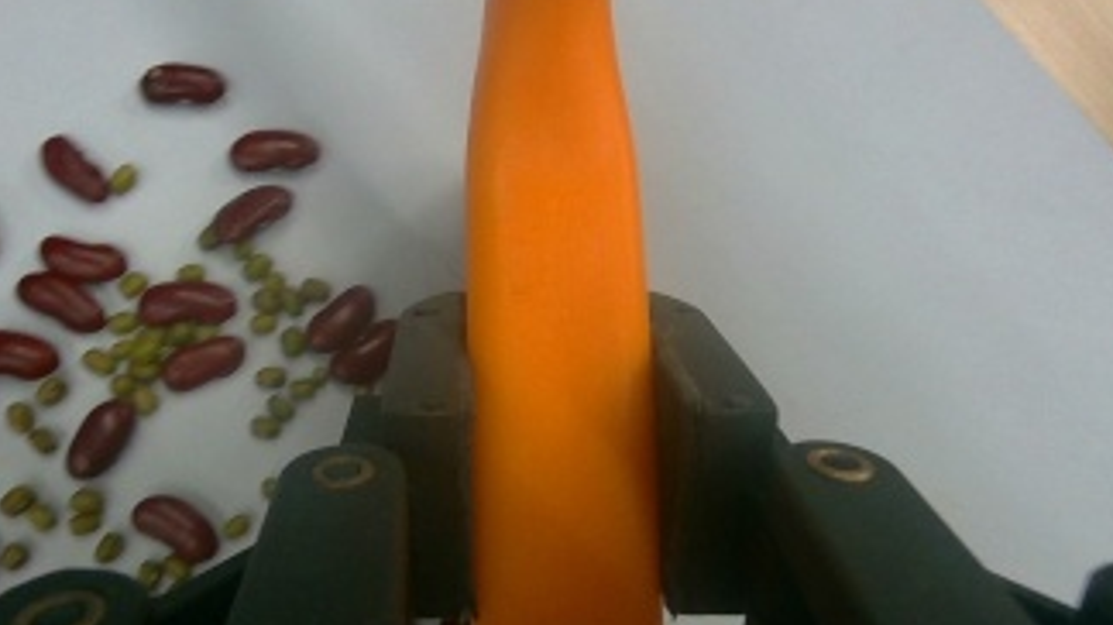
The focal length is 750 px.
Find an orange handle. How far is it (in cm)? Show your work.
Position in the image: (568, 612)
Edge pixels: (472, 365), (647, 362)
Size in the image = sqrt((647 - 472)^2 + (365 - 362)^2) = 175 px
Actual size: about 1.9 cm
Distance from the camera = focal length * actual size / size in the image = 750 * 1.9 / 175 = 8.1 cm
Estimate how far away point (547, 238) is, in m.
0.08
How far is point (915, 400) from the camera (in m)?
0.18
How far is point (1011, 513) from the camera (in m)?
0.18
